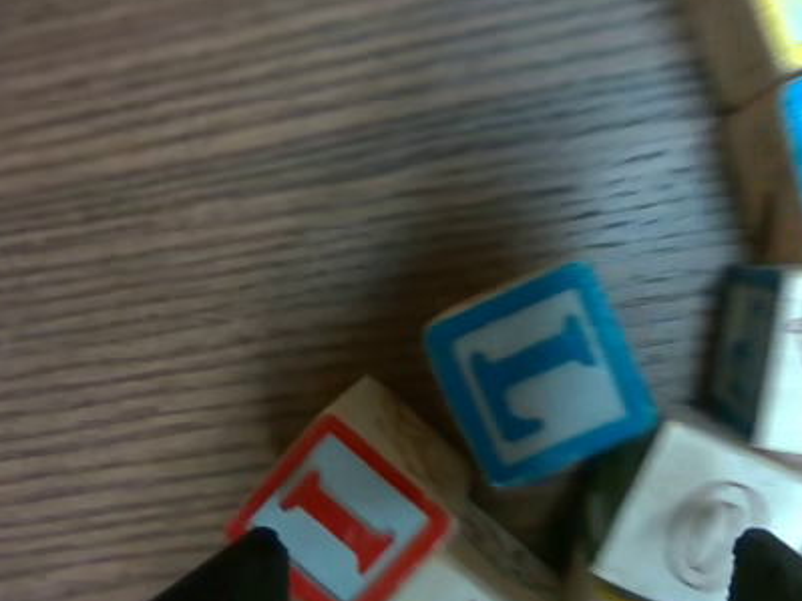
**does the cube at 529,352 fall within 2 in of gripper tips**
yes

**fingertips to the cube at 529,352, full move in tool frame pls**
0.2 in right, 0.9 in up and 0.9 in forward

